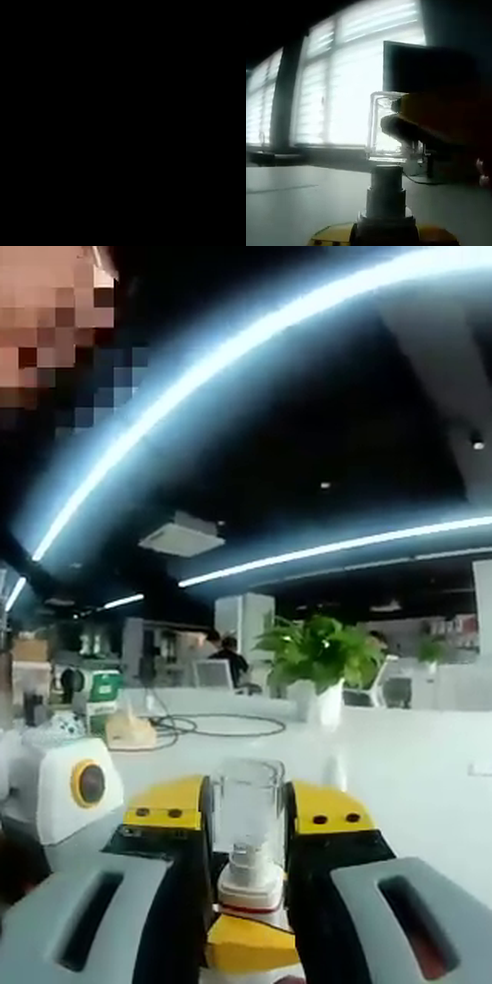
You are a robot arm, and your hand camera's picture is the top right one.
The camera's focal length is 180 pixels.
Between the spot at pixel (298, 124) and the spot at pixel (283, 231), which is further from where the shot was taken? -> the spot at pixel (298, 124)
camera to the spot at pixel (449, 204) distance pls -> 1.1 ft
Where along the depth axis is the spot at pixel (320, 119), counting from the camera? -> 6.2 ft
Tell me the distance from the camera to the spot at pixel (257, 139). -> 8.7 ft
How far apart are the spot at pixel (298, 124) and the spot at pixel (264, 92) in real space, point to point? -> 4.2 ft
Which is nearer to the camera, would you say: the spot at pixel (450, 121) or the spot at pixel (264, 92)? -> the spot at pixel (450, 121)
